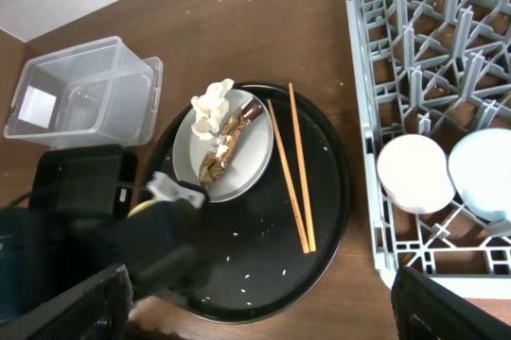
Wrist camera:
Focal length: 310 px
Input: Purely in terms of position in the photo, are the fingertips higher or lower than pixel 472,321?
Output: higher
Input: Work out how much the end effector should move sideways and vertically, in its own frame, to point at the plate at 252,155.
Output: left by 1.0cm / down by 10.8cm
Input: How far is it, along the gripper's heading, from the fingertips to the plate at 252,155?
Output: roughly 37.2cm
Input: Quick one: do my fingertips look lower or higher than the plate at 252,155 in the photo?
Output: lower
